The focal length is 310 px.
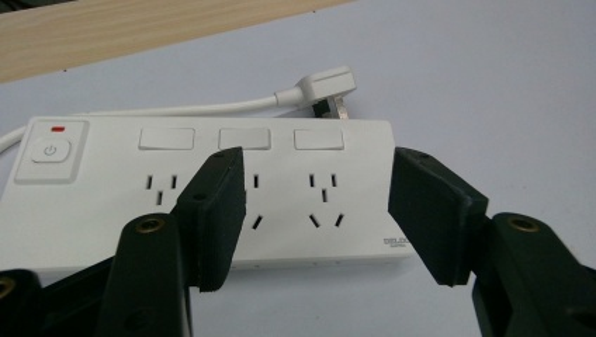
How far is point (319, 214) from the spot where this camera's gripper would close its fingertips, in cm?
5.8

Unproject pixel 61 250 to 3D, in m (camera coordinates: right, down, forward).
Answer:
(-0.113, 0.039, 0.144)

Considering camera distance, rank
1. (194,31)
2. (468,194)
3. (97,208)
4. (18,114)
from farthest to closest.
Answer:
1. (194,31)
2. (18,114)
3. (97,208)
4. (468,194)

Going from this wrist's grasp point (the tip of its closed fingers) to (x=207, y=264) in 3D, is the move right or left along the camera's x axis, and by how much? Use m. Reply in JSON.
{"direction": "left", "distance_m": 0.032}

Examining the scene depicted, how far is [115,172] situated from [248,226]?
7.7cm

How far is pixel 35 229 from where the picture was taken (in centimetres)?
14.7

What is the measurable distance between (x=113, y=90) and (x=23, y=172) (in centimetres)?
8.1

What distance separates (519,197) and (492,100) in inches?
3.27

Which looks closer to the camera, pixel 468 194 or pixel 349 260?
pixel 468 194

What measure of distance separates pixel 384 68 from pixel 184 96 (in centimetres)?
15.6

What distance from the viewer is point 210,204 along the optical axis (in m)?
0.073

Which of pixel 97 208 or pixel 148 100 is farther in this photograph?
pixel 148 100

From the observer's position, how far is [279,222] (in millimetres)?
161

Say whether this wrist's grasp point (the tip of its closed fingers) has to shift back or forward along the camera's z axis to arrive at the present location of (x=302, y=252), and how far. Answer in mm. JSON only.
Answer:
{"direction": "forward", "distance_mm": 44}

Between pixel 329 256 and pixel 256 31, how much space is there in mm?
190

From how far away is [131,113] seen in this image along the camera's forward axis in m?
0.191

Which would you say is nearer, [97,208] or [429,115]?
[97,208]

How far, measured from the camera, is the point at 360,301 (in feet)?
0.559

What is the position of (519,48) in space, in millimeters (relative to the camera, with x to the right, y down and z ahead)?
(202, -110, 276)

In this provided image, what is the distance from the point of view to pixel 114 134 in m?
0.171

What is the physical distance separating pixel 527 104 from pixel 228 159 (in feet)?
0.867

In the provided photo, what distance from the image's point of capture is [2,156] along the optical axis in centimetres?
18.3

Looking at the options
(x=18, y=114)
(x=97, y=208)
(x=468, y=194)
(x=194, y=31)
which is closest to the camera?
(x=468, y=194)

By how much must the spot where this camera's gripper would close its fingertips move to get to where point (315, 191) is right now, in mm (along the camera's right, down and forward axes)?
(0, 11, 58)

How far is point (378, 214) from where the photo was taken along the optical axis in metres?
0.167

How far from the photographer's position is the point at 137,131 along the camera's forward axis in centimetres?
17.3

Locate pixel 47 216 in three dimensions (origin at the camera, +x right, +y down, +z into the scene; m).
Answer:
(-0.124, 0.024, 0.149)
